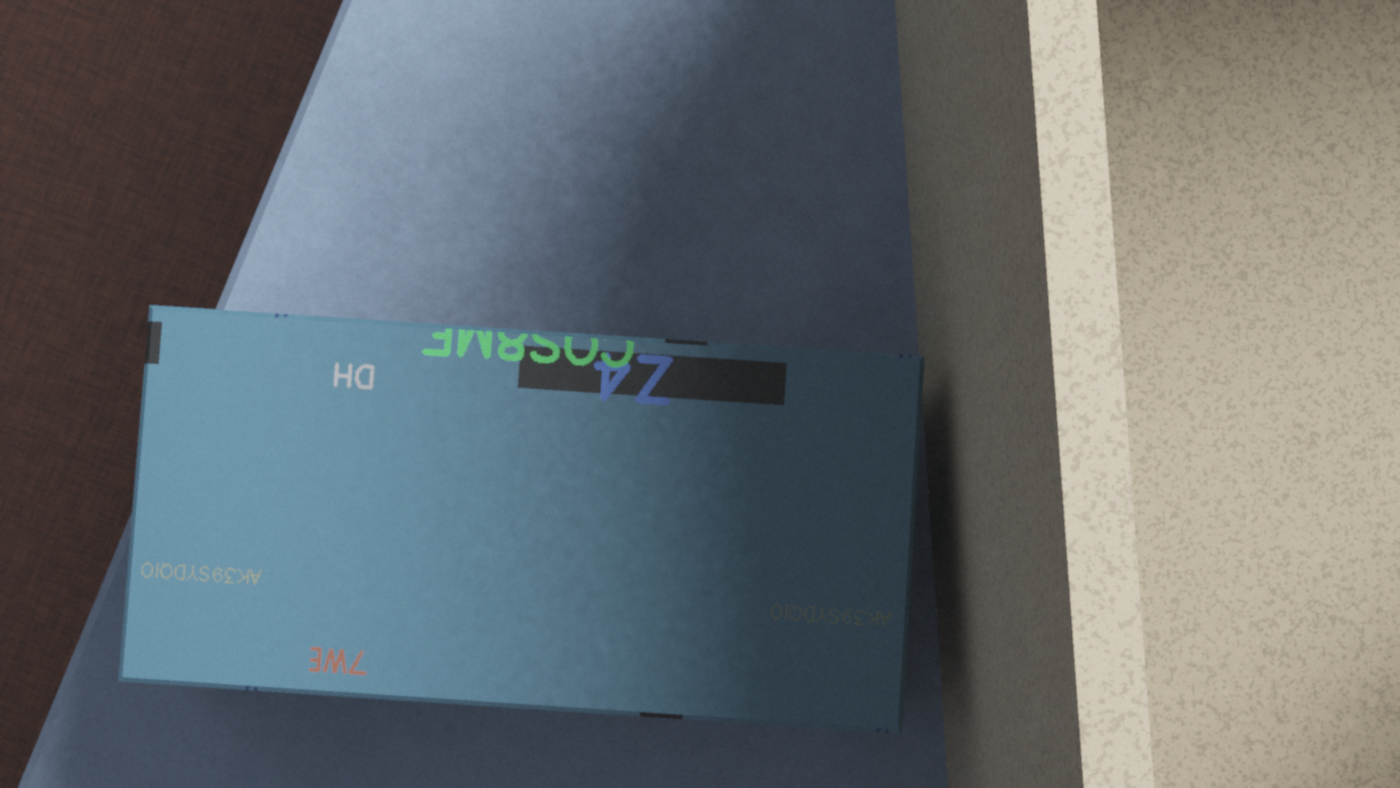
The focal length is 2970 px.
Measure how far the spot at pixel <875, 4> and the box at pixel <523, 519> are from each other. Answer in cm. 14.5 centimetres
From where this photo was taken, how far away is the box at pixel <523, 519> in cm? 50.2 centimetres
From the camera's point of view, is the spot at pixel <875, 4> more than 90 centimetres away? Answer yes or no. No
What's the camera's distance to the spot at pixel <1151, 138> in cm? 58.1 centimetres
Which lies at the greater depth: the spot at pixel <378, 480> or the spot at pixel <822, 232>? The spot at pixel <822, 232>
